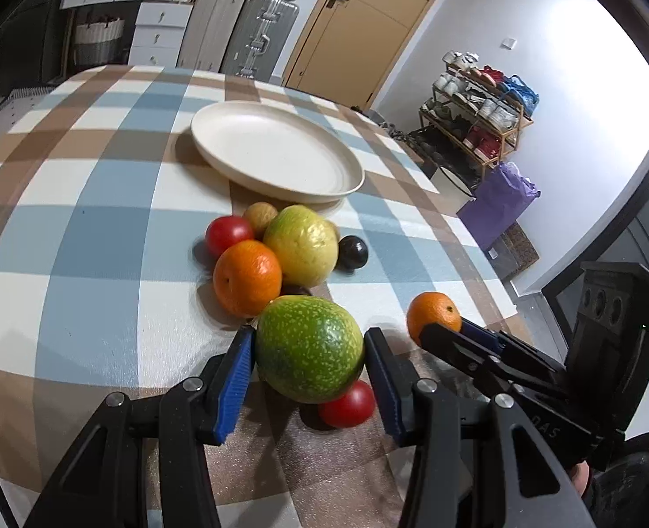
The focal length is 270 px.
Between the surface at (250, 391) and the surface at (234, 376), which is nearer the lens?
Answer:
The surface at (234, 376).
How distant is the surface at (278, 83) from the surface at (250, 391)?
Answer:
99.0 inches.
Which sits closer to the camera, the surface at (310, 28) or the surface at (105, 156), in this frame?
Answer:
The surface at (105, 156).
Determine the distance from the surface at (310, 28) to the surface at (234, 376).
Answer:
98.4 inches.
